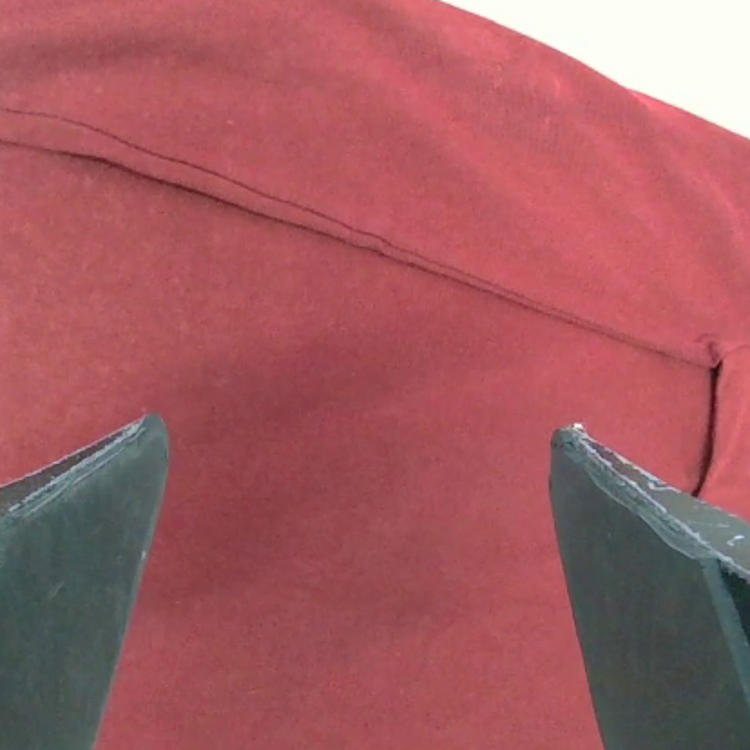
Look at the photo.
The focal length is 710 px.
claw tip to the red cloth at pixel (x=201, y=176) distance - 0.15 metres
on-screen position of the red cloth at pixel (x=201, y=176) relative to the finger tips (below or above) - above
